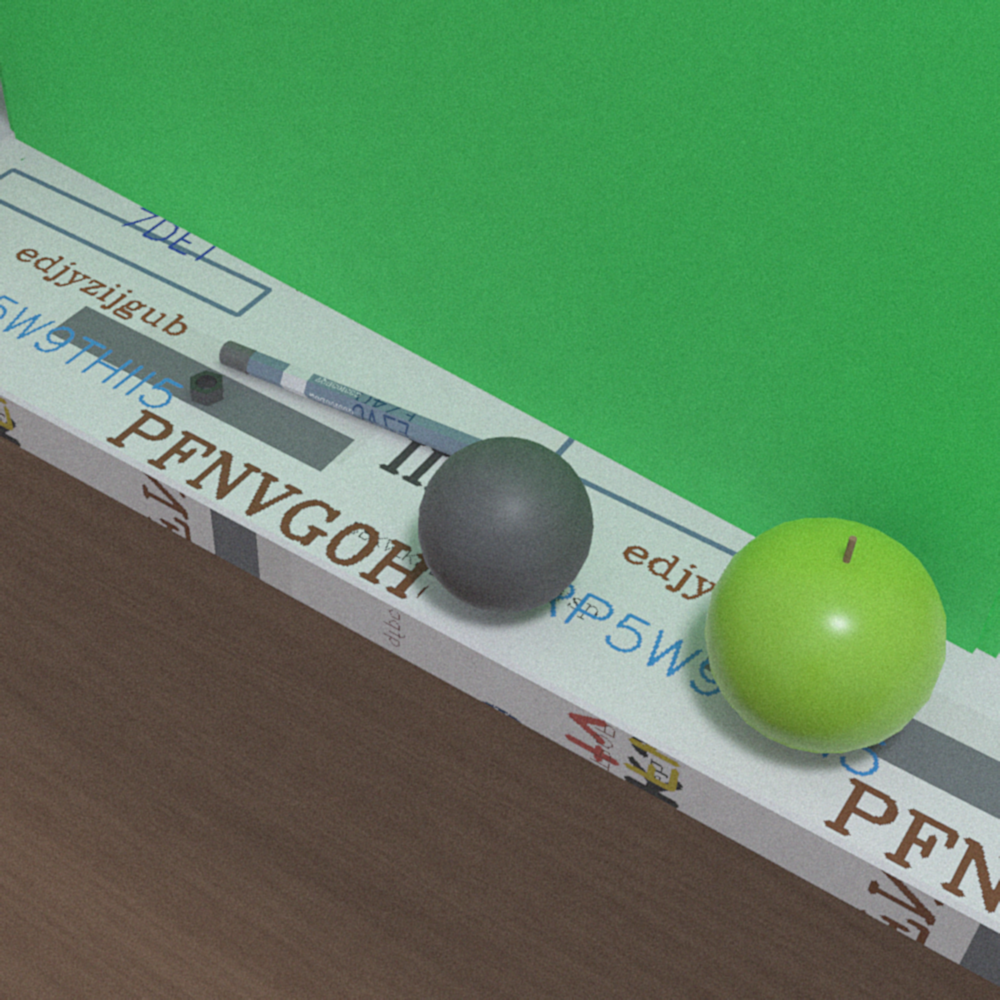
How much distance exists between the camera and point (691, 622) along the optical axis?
0.57m

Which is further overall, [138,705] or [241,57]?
[138,705]

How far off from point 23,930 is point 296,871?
0.21m

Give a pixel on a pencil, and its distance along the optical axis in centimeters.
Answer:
[344,398], 63.3 centimeters

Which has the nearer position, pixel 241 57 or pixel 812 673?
pixel 812 673

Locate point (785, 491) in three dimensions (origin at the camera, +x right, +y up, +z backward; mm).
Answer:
(104, 3, -580)

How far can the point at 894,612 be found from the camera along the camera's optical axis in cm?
49.1

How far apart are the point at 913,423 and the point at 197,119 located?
1.076 ft

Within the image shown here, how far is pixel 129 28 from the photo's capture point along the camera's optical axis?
663 mm

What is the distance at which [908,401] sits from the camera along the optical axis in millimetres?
522

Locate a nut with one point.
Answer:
(206, 382)

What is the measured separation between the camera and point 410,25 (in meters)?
0.56

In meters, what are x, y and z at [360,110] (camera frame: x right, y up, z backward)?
(-0.053, 0.147, -0.604)

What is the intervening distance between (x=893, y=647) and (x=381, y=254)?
0.27 m

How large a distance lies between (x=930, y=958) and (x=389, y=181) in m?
0.84

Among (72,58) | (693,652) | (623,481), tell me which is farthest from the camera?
(72,58)

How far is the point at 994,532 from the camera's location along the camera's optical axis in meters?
0.53

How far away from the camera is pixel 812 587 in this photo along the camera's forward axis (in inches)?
19.41

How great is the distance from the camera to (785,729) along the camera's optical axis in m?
0.50
